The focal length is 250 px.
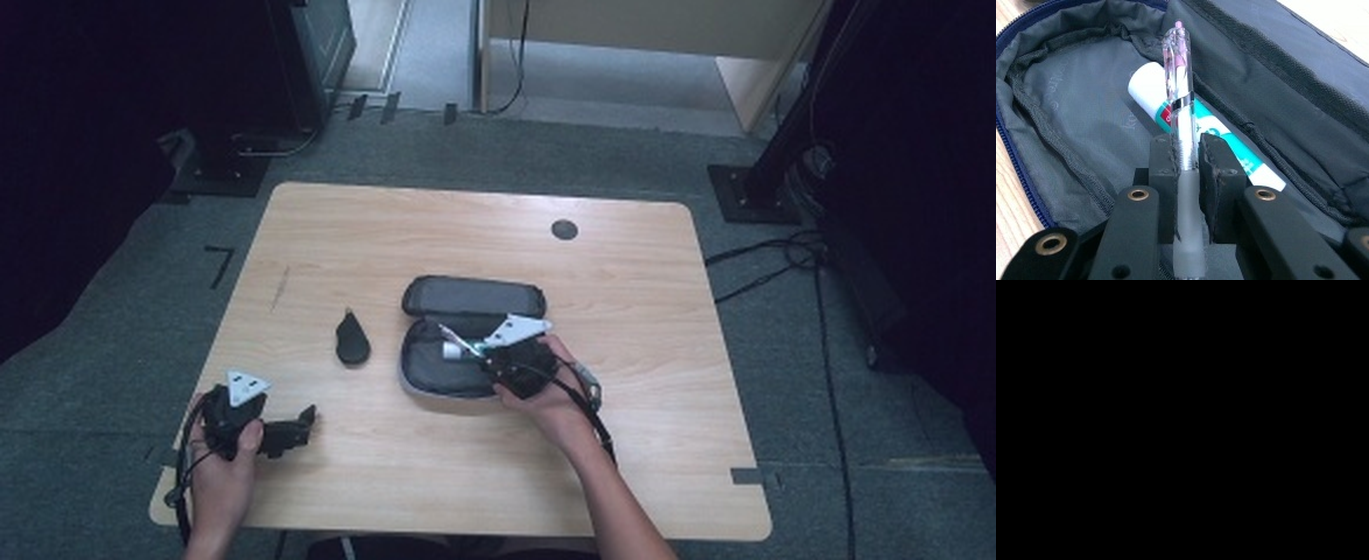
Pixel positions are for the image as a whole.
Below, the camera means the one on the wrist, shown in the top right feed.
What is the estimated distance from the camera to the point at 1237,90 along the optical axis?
15.3 centimetres

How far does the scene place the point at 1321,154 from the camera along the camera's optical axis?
133 millimetres

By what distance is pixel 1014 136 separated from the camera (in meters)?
0.108

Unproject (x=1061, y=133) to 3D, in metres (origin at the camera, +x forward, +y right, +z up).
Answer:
(0.131, -0.065, 0.003)

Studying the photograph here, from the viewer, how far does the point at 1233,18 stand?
0.452 ft

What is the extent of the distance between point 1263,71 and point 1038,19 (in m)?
0.127

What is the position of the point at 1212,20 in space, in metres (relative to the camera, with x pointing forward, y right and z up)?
(0.148, 0.017, 0.069)

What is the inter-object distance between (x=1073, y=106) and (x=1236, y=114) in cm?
9.6

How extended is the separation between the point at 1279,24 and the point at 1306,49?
0.097ft

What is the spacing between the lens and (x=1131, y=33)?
6.96 inches

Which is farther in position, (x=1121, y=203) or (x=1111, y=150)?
(x=1111, y=150)

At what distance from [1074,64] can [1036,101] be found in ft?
0.115

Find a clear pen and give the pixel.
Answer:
(1179,82)

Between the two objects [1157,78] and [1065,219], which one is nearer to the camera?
[1065,219]

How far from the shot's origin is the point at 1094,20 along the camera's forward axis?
0.161m

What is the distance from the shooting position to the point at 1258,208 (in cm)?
6.5

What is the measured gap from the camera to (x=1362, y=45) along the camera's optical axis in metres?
0.214
